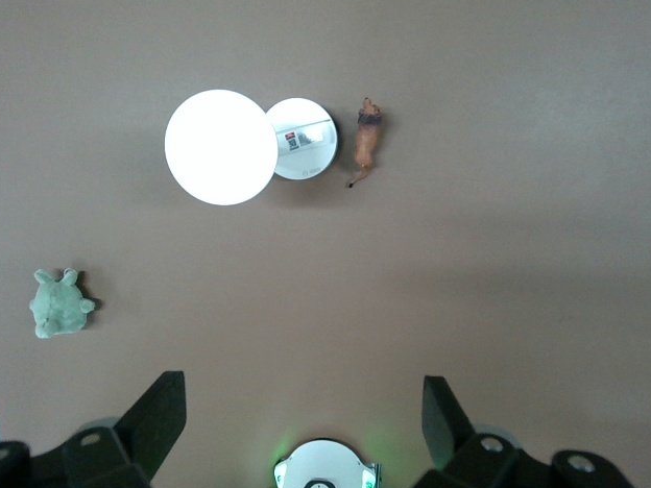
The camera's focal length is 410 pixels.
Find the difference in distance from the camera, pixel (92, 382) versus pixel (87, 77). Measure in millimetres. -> Around 120 millimeters, I think.
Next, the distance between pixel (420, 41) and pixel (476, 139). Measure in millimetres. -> 164 millimeters or so.
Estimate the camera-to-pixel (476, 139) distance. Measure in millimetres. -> Its depth is about 605 millimeters.
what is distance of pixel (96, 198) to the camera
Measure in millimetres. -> It's about 675 millimeters away.
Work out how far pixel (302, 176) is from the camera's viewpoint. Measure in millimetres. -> 604 millimeters.
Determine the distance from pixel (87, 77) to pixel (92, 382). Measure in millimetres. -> approx 537 millimeters
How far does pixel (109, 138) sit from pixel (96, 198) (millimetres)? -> roughly 103 millimeters
